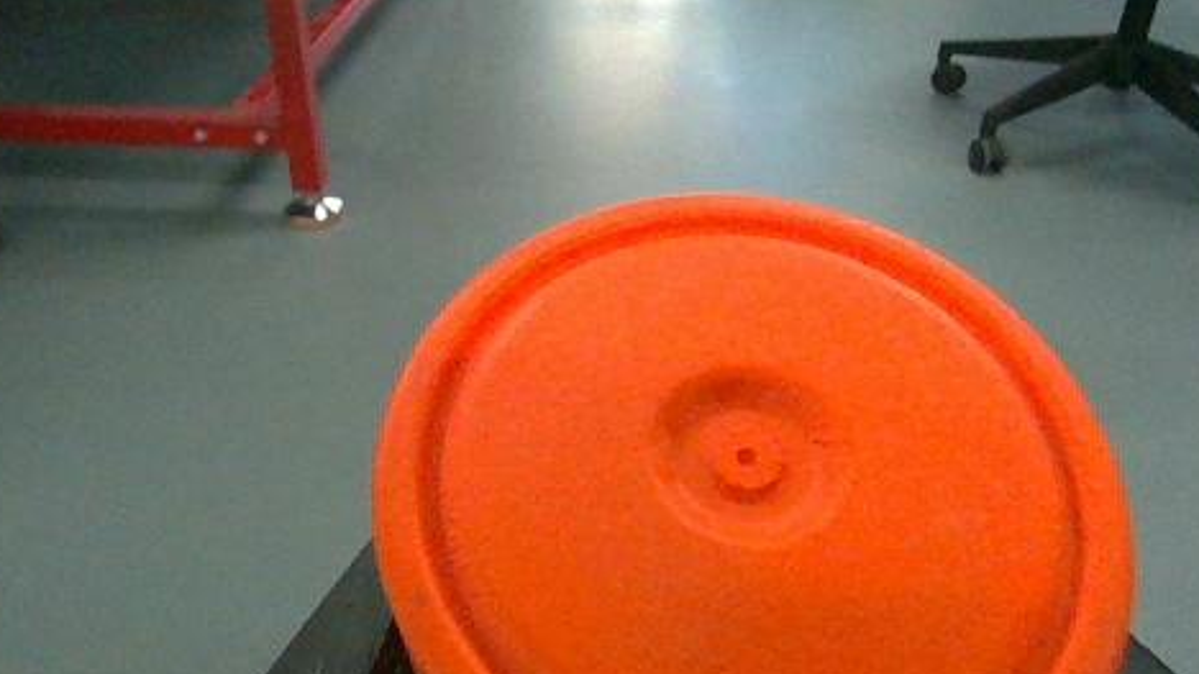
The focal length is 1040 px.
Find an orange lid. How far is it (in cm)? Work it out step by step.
Location: (749, 524)
Edges: (375, 544), (1131, 544)
Apparent span = 1131 - 375 = 756 px
True span ≈ 4.7 cm
Depth = focal length * true span / apparent span = 1040 * 4.7 / 756 = 6.5 cm
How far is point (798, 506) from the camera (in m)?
0.064
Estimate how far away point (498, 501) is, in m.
0.064
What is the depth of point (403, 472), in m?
0.065
